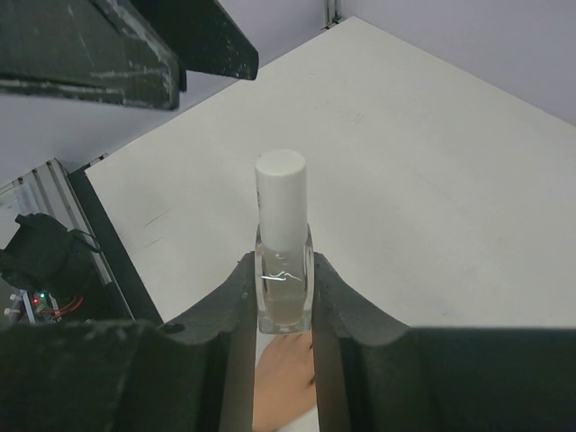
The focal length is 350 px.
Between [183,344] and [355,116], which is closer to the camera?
[183,344]

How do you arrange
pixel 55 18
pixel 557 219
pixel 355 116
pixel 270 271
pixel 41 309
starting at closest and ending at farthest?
pixel 55 18, pixel 270 271, pixel 557 219, pixel 41 309, pixel 355 116

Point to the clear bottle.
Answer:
(283,292)

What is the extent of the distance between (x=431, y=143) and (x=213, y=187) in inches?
15.04

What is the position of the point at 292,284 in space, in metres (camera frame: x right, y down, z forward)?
(0.001, 0.022, 0.123)

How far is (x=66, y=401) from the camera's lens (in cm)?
3.0

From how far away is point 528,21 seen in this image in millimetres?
540

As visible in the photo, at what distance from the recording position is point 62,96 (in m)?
0.088

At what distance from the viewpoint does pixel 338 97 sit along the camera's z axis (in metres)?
0.693

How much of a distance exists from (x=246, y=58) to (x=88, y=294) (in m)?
0.486

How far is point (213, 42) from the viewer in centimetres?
16.0

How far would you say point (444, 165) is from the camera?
56.8 cm

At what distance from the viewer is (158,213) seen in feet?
1.965

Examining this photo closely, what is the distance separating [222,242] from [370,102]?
15.34 inches

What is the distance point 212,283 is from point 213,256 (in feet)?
0.150

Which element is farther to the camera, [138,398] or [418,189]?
[418,189]

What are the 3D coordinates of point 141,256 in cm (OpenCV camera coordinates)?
(-23.5, 5.6, 55.8)

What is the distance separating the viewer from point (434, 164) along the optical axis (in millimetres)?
573
